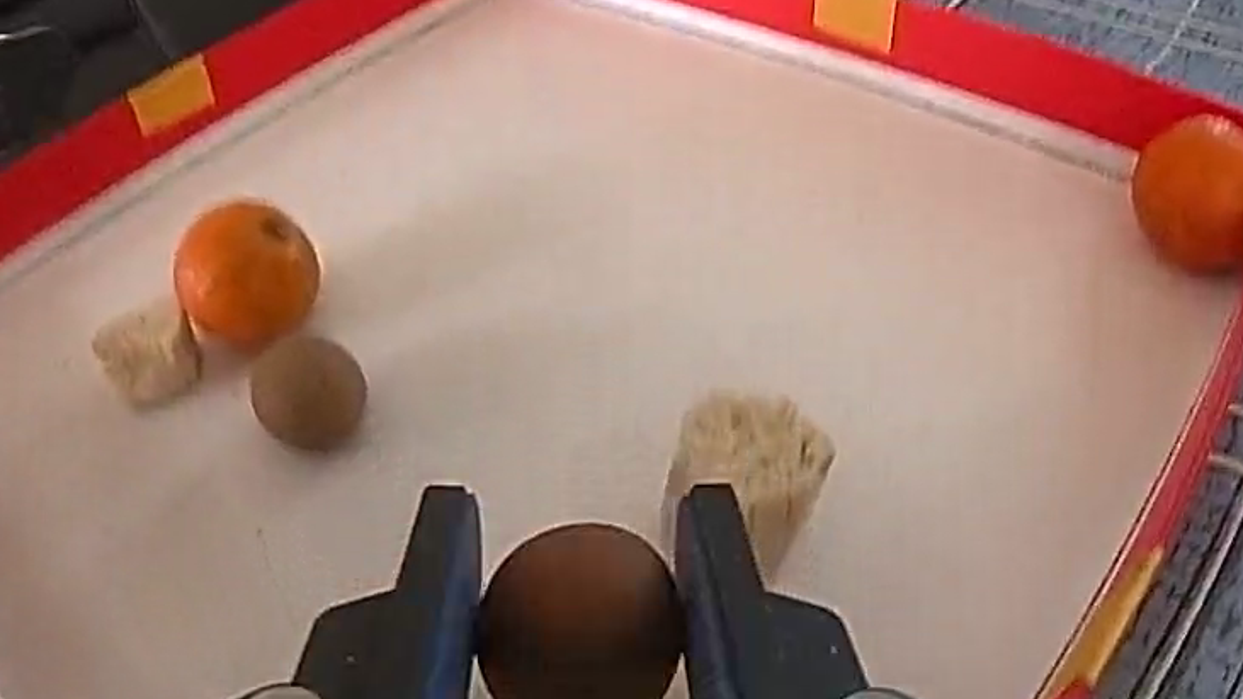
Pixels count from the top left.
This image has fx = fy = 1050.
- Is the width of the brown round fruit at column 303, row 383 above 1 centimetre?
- Yes.
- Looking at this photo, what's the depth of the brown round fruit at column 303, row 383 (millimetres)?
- 188 millimetres.
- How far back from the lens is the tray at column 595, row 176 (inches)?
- 10.2 inches.
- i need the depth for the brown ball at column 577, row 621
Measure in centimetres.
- 10.6 centimetres.
